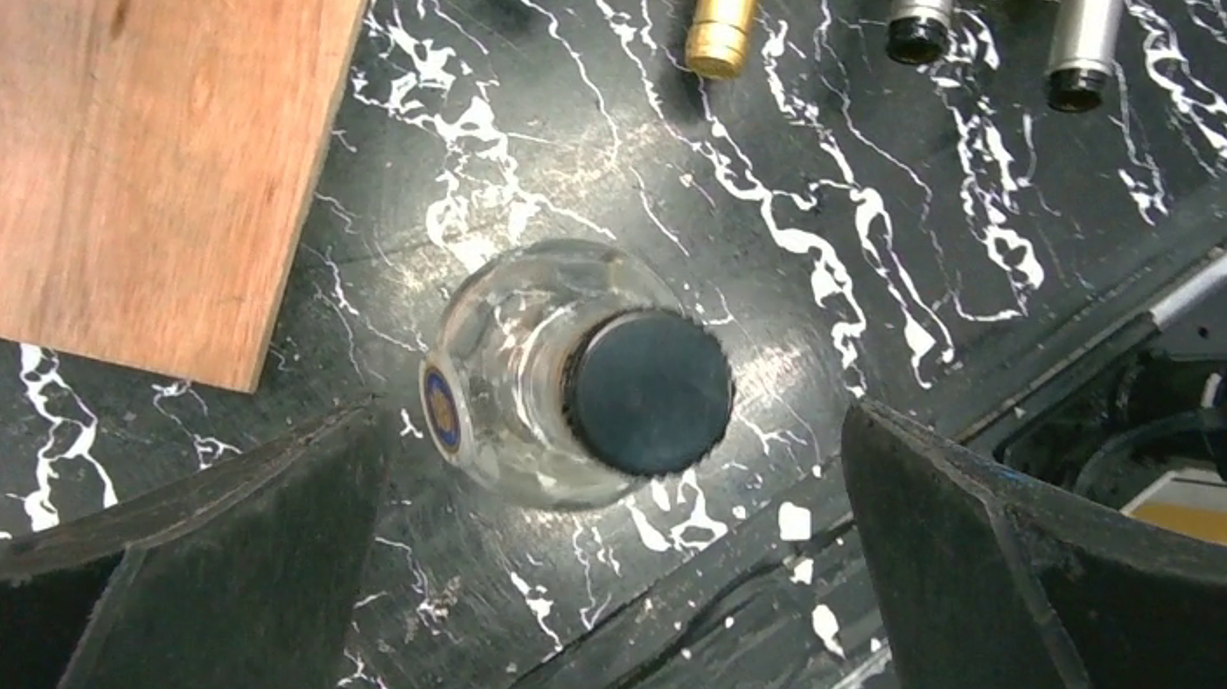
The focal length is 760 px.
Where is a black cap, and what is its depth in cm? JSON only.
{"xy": [648, 379], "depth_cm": 11.8}
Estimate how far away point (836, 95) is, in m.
0.41
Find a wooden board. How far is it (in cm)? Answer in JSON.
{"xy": [119, 98], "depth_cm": 32.8}
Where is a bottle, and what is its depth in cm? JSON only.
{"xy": [719, 39], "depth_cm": 34.3}
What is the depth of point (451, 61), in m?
0.37
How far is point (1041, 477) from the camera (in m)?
0.41
